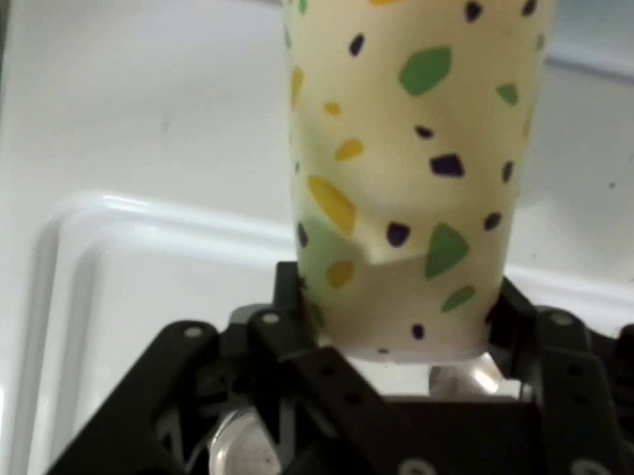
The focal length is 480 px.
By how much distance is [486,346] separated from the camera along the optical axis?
151mm

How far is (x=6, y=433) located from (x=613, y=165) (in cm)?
34.0

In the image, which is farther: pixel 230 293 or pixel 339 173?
pixel 230 293

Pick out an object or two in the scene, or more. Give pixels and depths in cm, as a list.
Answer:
- speckled cup (415, 192): 12.8 cm

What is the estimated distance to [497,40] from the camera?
117 mm

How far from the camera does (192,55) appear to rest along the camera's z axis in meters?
0.22

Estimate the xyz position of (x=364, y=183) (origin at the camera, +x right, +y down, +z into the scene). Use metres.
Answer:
(0.012, -0.014, 0.129)

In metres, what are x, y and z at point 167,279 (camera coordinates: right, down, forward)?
(-0.078, 0.022, 0.248)

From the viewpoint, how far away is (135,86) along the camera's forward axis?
0.723 ft

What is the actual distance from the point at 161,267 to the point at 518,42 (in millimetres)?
192

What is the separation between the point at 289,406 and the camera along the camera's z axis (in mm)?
99

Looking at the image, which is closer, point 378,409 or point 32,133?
point 378,409

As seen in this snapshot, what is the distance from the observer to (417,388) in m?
0.28

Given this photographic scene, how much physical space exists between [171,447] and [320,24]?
103 millimetres

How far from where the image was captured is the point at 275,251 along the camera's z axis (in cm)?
25.1

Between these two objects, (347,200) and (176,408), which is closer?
(176,408)

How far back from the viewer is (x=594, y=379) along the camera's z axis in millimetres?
95
